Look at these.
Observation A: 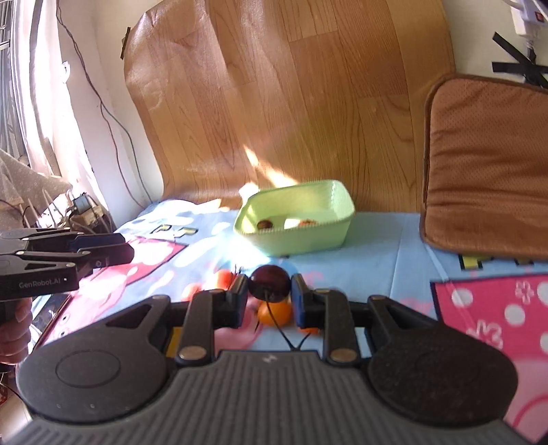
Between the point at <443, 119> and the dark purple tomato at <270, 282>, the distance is 0.376m.
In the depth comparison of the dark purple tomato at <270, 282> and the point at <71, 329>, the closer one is the dark purple tomato at <270, 282>.
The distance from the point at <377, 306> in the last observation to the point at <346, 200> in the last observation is 0.330m.
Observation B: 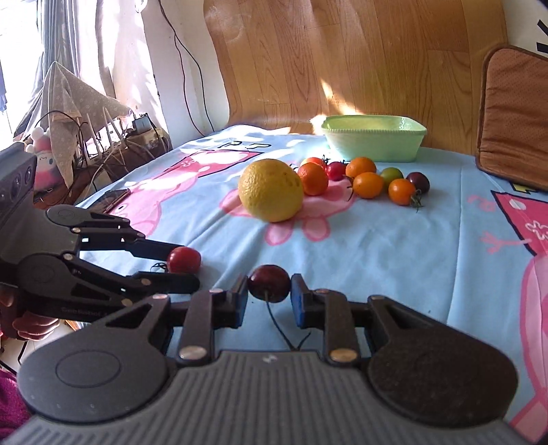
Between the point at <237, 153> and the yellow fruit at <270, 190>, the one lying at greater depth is the point at <237, 153>.
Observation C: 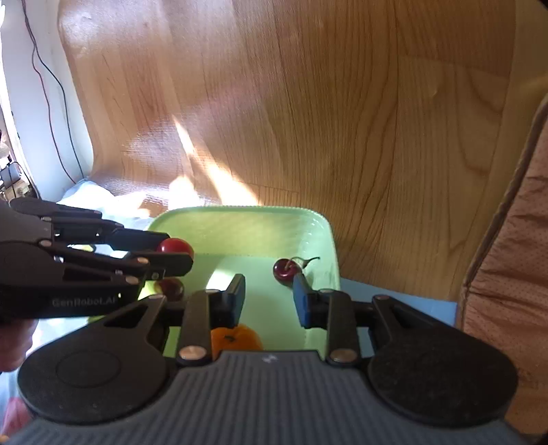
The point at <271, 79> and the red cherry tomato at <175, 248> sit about 0.158m from each other.
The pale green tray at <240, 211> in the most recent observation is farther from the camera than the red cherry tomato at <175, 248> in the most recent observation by 0.073m.
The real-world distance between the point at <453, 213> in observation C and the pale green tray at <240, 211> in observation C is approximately 0.207m.
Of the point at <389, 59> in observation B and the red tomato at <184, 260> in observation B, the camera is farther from the point at <389, 59> in observation B.
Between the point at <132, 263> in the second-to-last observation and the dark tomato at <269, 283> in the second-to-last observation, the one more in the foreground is the dark tomato at <269, 283> in the second-to-last observation.
